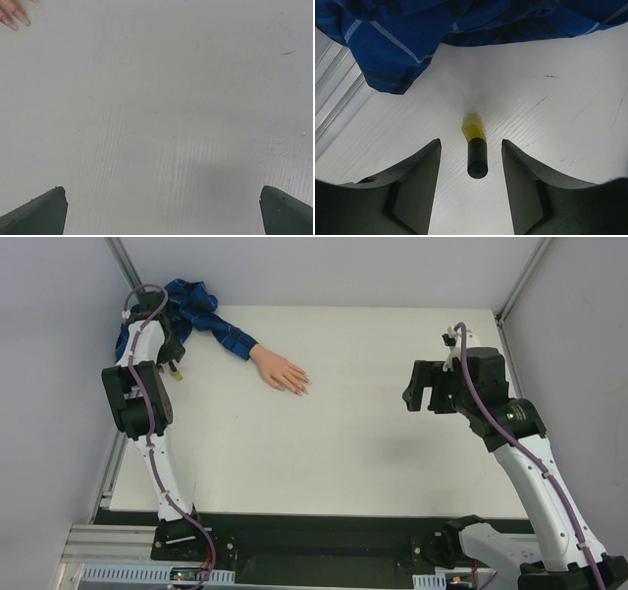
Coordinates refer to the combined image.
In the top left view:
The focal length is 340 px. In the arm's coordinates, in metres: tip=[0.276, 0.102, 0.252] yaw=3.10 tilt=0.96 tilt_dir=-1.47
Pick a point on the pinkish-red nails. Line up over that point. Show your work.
Pinkish-red nails: at (22, 15)
Going straight down, the gripper lands at: (206, 183)
Gap right in the picture ≈ -0.231 m
Gap up in the picture ≈ 0.213 m
Picture right, in the arm's axes = (cos(yaw), sin(yaw)) = (cos(3.10), sin(3.10)) = (-0.999, 0.042)
Picture up, in the arm's axes = (-sin(yaw), cos(yaw)) = (-0.042, -0.999)
Move = gap right · picture right + gap up · picture up = -0.231 · (-0.999, 0.042) + 0.213 · (-0.042, -0.999) = (0.222, -0.222) m
Target = tip + move = (0.276, 0.102) + (0.222, -0.222) = (0.498, -0.120) m
Distance to move = √(0.222² + (-0.222)²) = 0.314 m
Lined up to begin with (within 0.02 m)? 0.314 ≥ 0.02, so no
